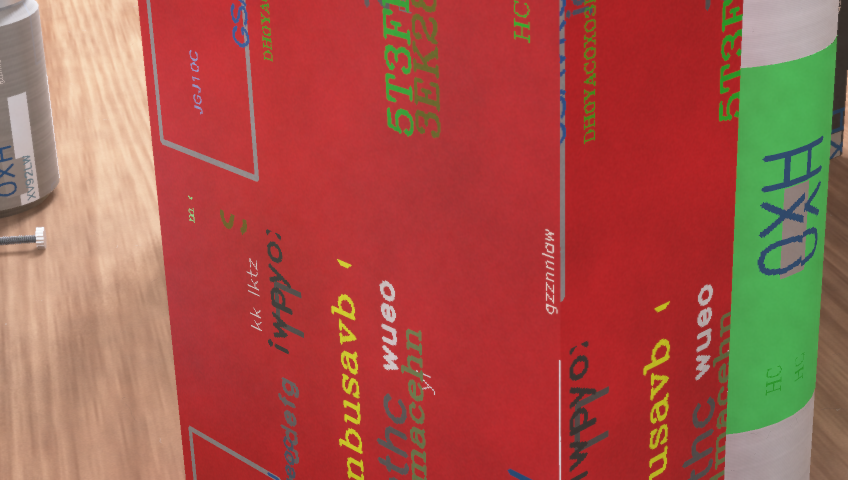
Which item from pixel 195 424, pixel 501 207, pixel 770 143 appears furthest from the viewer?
pixel 195 424

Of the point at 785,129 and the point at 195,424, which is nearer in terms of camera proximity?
the point at 785,129

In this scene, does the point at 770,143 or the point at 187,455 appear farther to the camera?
the point at 187,455

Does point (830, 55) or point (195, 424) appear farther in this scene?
point (195, 424)

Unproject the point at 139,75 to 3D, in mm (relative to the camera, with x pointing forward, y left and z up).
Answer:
(971, 160, 92)

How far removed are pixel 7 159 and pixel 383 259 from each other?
38.7 cm

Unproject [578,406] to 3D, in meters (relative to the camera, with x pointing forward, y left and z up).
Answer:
(0.394, -0.035, -0.038)

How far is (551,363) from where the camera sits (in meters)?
0.39

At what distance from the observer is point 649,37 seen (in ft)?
1.23

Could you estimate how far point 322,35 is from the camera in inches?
16.33

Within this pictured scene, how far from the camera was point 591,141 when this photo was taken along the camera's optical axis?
0.37m

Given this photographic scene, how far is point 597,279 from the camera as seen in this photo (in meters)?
0.39

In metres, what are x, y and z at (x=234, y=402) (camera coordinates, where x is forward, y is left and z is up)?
(0.495, 0.054, -0.046)

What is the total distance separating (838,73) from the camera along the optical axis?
2.614 ft

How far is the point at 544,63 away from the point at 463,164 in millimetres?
38

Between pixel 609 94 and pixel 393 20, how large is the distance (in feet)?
0.18

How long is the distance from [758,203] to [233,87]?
0.15 meters

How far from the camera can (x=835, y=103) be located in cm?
80.2

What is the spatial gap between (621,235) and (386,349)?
0.247 feet

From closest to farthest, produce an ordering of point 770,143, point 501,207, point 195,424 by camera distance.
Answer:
point 501,207, point 770,143, point 195,424

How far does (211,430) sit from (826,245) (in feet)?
1.04

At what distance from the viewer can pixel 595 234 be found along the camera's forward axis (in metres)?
0.38

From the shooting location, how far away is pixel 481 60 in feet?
1.23
